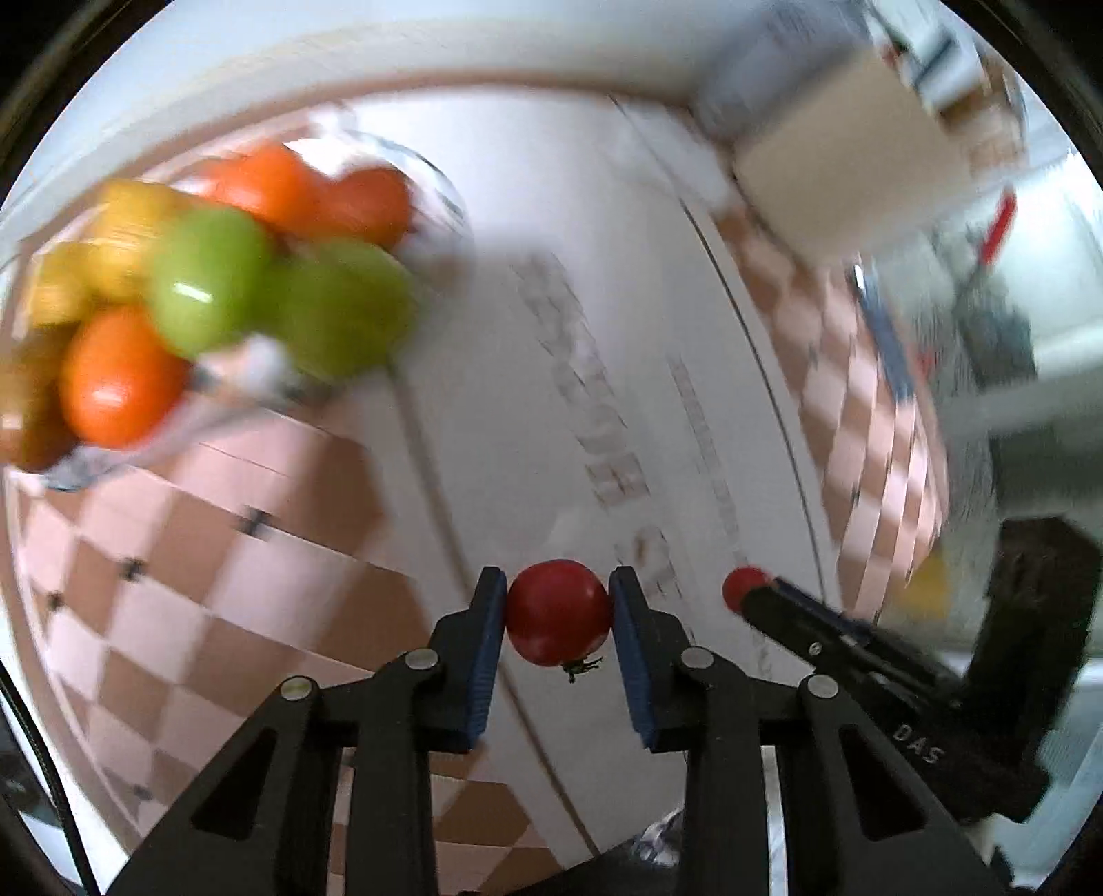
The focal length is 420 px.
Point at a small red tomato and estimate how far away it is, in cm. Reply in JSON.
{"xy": [559, 612], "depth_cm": 10.6}
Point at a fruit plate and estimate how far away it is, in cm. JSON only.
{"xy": [442, 200], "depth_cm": 20.4}
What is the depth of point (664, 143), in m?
0.262
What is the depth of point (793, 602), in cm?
14.1
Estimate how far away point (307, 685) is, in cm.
6.2
